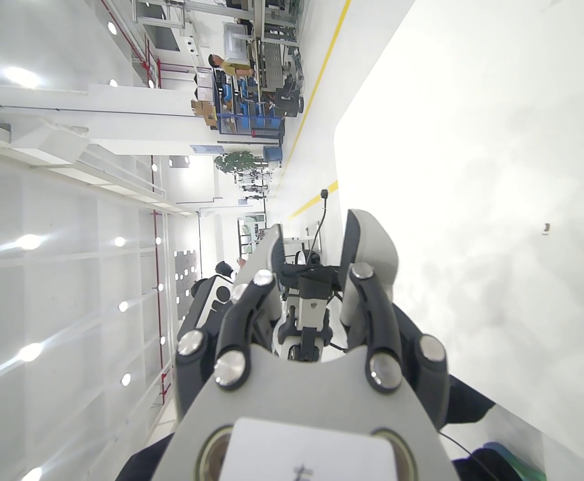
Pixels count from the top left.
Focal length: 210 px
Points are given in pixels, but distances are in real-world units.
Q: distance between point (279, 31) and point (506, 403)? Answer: 461 cm
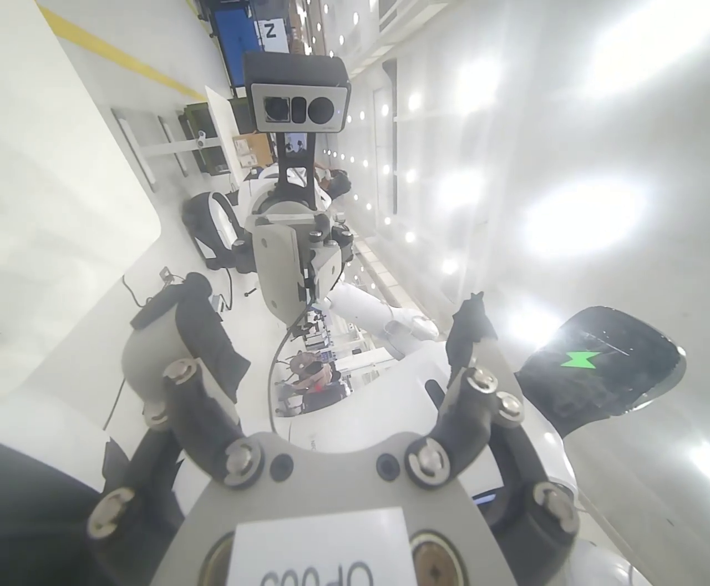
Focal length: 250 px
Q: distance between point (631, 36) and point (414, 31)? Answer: 380 cm
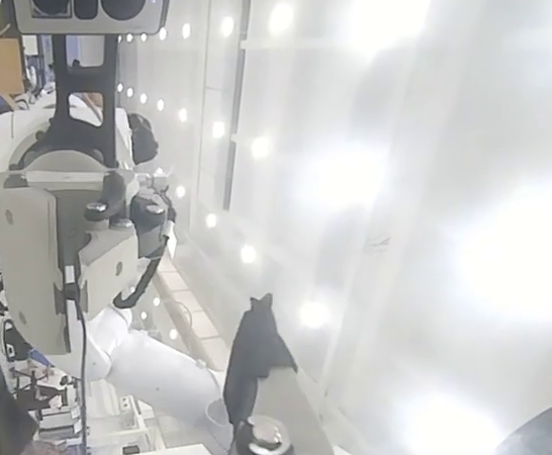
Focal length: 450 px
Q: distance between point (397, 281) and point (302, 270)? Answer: 126 cm
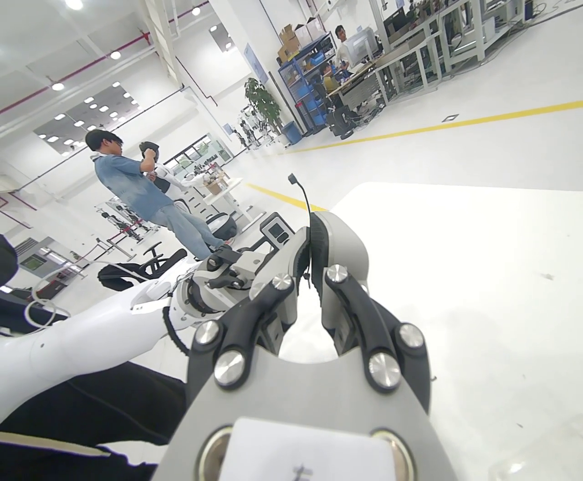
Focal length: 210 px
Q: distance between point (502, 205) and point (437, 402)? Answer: 35 cm
